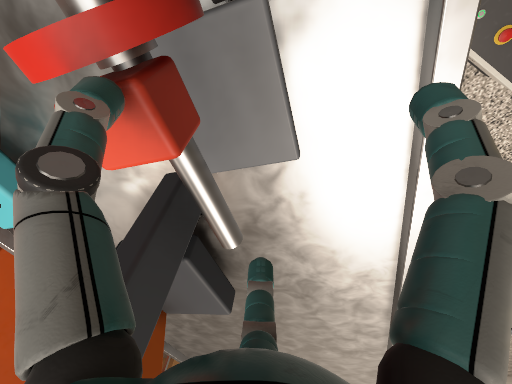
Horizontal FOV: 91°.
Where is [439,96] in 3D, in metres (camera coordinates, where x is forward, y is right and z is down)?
(0.093, 0.068, -0.036)

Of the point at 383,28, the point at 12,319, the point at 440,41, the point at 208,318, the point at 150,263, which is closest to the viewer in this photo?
the point at 150,263

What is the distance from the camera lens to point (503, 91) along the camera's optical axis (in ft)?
3.309

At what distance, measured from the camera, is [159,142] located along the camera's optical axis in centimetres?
13.1

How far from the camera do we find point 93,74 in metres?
0.315

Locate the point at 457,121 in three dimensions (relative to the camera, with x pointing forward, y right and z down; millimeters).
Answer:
(81, 65, -23)

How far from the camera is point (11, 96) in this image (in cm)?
35.3

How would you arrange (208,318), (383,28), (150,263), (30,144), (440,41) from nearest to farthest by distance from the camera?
(150,263) < (440,41) < (383,28) < (30,144) < (208,318)

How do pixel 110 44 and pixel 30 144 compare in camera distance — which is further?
pixel 30 144

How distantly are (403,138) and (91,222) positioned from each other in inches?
13.76

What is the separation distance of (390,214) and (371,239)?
0.069m

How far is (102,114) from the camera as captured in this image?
90 millimetres

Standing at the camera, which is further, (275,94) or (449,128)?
(275,94)

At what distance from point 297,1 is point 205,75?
113mm

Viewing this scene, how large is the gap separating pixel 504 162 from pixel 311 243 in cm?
43.9

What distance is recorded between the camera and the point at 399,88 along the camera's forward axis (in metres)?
0.278

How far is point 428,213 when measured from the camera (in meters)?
0.066

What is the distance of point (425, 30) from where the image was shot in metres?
0.240

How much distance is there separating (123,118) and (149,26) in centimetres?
4.3

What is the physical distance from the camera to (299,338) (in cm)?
83.9

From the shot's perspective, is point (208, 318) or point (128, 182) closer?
point (128, 182)

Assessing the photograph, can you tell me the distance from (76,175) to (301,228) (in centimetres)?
42.1

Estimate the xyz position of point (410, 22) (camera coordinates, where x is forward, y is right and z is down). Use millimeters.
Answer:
(238, 147, -161)
